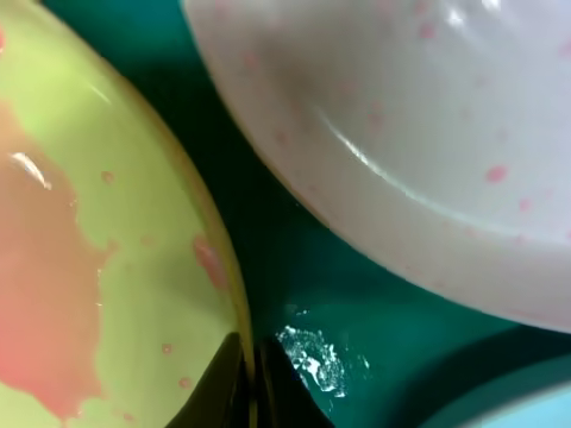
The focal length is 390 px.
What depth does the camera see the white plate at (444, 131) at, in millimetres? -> Around 104 millimetres.
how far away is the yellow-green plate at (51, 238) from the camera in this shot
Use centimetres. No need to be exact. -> Around 11 centimetres.
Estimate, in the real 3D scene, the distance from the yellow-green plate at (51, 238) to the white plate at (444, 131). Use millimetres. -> Around 117 millimetres.
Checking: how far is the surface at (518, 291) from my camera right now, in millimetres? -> Around 106 millimetres.
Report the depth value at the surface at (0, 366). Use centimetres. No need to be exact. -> Around 12 centimetres.
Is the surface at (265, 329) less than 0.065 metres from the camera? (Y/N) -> N.
